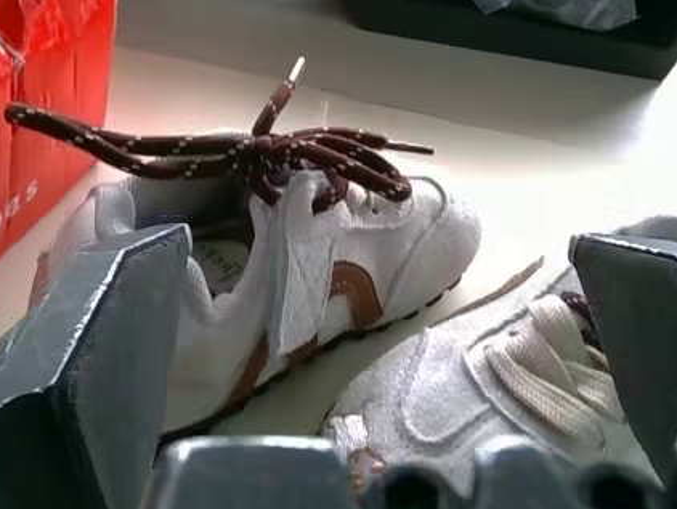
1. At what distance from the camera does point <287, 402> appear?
From the viewpoint of this photo, point <287, 402> is 18.9cm away.
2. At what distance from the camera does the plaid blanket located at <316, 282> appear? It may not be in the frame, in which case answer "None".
None
